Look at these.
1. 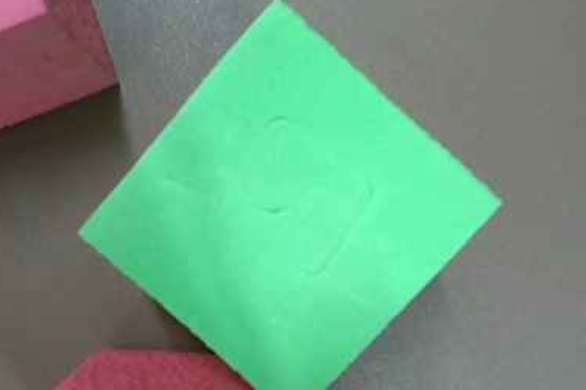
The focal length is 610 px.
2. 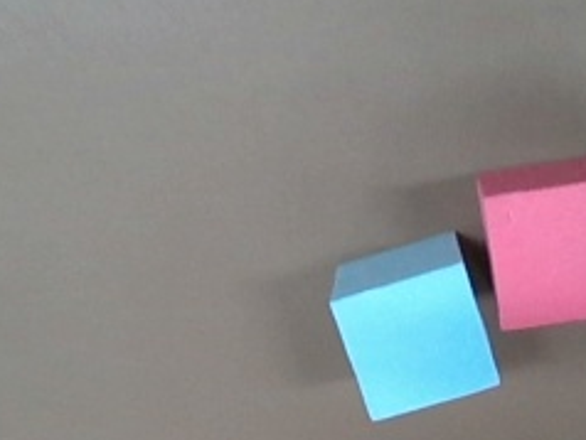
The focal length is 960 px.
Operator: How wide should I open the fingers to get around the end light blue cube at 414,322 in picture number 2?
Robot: 0.061 meters
